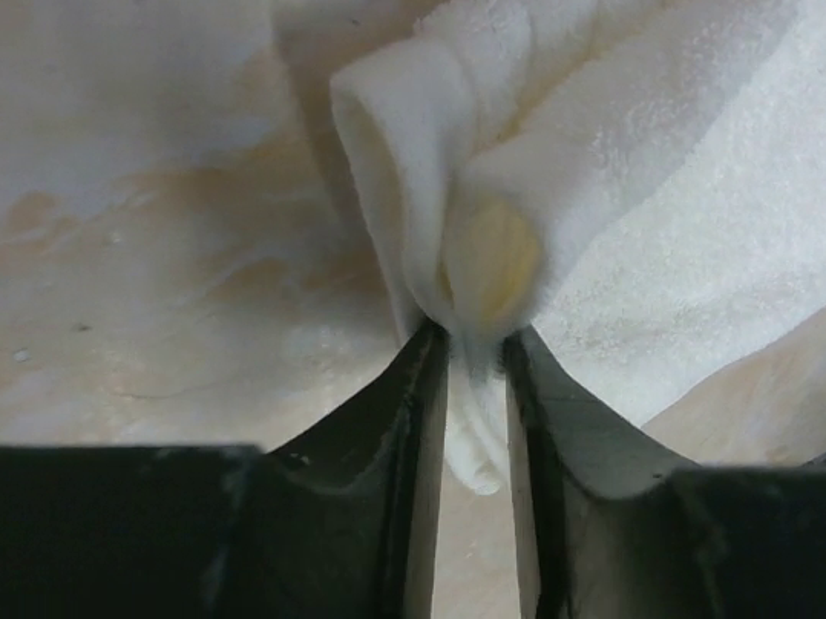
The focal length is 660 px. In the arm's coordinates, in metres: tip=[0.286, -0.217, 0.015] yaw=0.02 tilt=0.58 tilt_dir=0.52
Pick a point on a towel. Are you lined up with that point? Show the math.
Towel: pixel (650, 158)
Where the gripper would land: (473, 337)
Offset right in the image: about 0.031 m
Offset up in the image: about 0.043 m
Image right, in the arm's axes = (cos(yaw), sin(yaw)) = (cos(0.02), sin(0.02)) = (1.000, 0.020)
Image up, in the arm's axes = (-sin(yaw), cos(yaw)) = (-0.020, 1.000)
Move = offset right * image right + offset up * image up = 0.031 * (1.000, 0.020) + 0.043 * (-0.020, 1.000) = (0.030, 0.044) m
Target = tip + move = (0.286, -0.217) + (0.030, 0.044) = (0.316, -0.173) m
Length of the move = sqrt(0.030^2 + 0.044^2) = 0.053 m
Lined up (within 0.02 m)? 0.053 >= 0.02, so no
